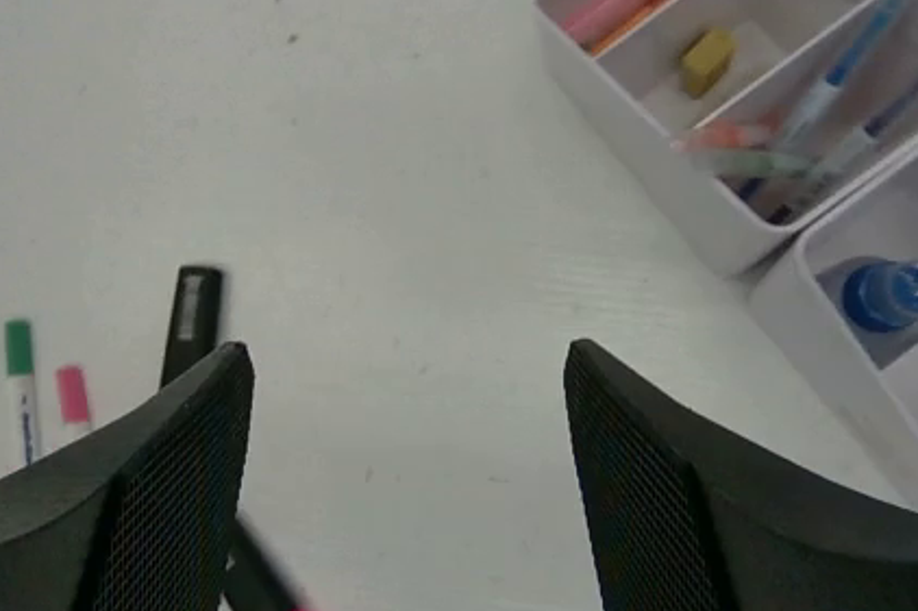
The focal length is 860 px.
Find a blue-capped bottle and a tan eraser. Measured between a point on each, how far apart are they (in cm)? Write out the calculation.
Blue-capped bottle: at (890, 292), depth: about 26.1 cm
Tan eraser: at (703, 61), depth: about 37.9 cm
Difference across the image: about 9.6 cm
Depth difference = 37.9 - 26.1 = 11.8 cm
Total distance = sqrt(difference across the image^2 + depth difference^2) = sqrt(9.6^2 + 11.8^2) = 15.2 cm
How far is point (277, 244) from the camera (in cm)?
44.7
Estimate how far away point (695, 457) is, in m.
0.09
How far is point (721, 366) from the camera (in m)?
0.39
